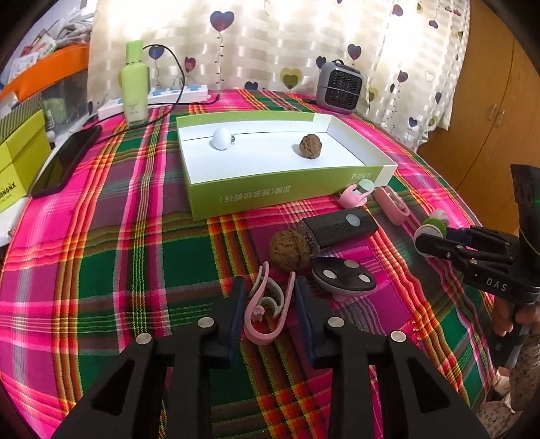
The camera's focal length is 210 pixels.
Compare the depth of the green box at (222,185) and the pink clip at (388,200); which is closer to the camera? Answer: the green box
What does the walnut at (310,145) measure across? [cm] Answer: 2.7 cm
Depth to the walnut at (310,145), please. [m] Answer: 0.231 m
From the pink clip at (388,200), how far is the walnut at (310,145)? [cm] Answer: 11.1 cm
